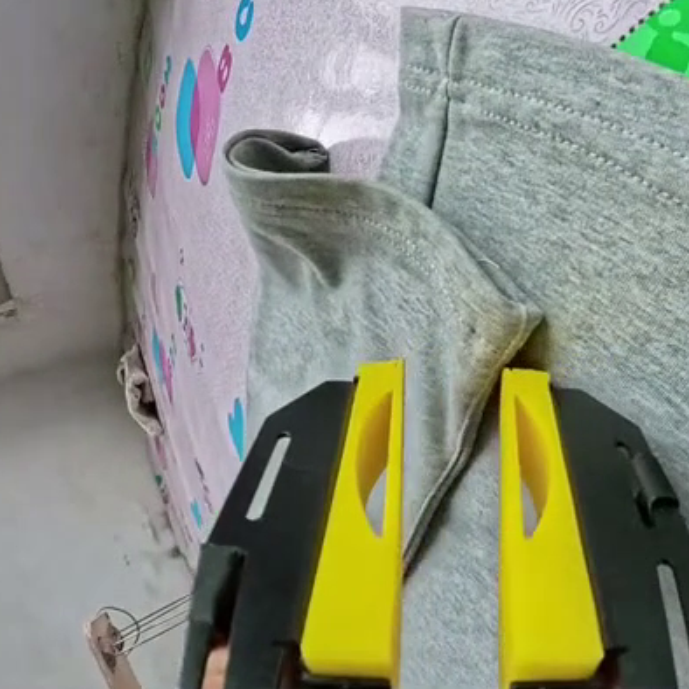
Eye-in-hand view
the spot at column 130, row 364 to the spot at column 593, row 625 depth separation (inches):
45.2
the spot at column 173, row 289 depth from viewpoint (inches):
25.8
the spot at column 553, row 111 distance from lens (inches):
4.6
additional distance the spot at column 480, row 383 beyond the spot at column 649, row 98 (inches):
2.2
